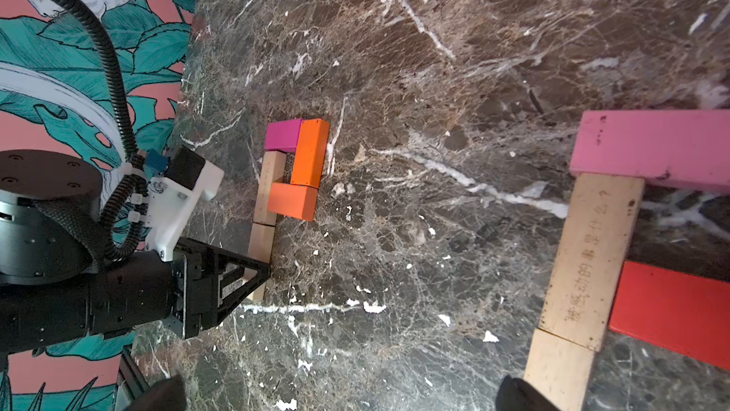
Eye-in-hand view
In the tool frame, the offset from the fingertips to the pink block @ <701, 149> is 147 millimetres right, 50 millimetres up and 65 millimetres forward.
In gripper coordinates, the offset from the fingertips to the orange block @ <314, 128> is 24 millimetres left, 16 millimetres up and 245 millimetres forward.
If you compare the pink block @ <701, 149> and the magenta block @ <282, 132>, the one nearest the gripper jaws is the pink block.
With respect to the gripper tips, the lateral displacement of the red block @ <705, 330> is 140 millimetres right.
